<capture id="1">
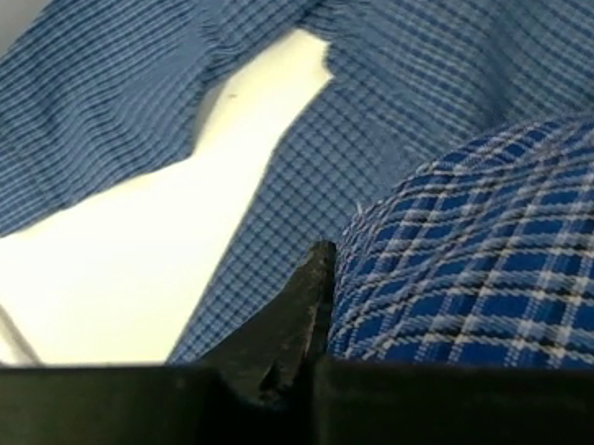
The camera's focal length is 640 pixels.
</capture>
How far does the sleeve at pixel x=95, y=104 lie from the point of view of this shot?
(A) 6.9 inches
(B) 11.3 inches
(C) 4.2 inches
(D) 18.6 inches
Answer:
(D)
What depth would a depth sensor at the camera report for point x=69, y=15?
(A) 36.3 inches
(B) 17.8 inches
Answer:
(B)
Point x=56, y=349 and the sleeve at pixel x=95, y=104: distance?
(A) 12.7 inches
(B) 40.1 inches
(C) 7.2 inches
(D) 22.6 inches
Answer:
(C)
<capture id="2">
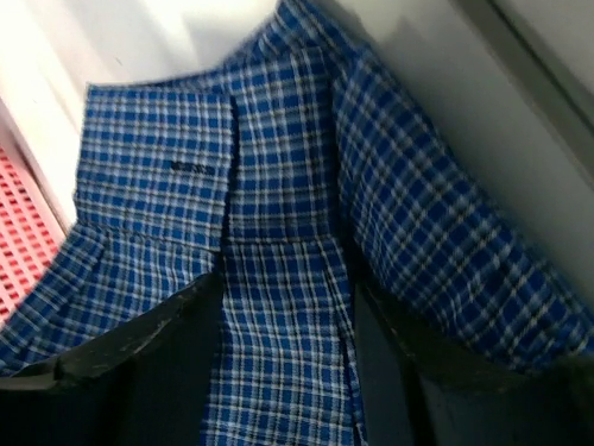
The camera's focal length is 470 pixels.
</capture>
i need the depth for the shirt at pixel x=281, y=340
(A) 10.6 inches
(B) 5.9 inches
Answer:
(B)
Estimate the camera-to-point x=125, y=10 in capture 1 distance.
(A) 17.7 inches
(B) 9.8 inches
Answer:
(A)
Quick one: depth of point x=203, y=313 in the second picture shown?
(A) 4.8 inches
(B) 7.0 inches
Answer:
(A)
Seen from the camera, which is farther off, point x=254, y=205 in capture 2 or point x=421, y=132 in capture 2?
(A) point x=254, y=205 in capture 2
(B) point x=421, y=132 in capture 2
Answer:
(A)
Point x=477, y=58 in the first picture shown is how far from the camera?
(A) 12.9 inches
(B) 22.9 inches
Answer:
(A)
